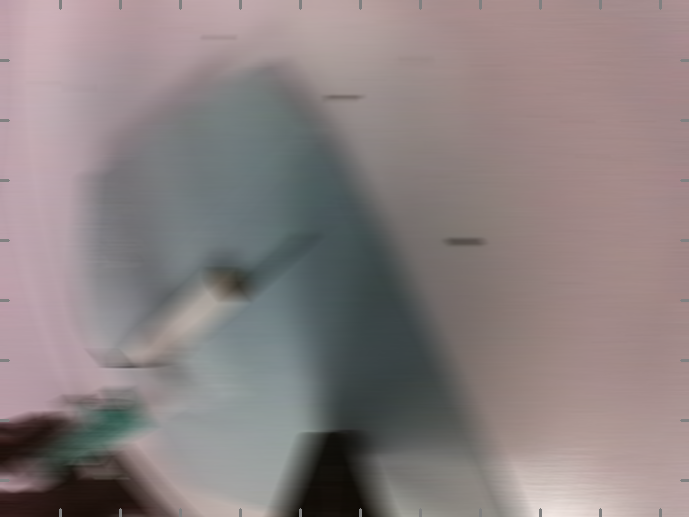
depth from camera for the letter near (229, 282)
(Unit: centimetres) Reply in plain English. 9.6 cm.
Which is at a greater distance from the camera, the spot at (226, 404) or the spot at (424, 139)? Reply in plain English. The spot at (226, 404) is further away.
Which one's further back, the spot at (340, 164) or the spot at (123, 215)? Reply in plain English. It's the spot at (123, 215).
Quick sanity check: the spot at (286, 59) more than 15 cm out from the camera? No
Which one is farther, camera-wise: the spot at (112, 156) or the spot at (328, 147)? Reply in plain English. The spot at (112, 156), I'd say.
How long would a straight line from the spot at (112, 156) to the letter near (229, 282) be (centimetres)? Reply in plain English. Looks like 9.2 cm.
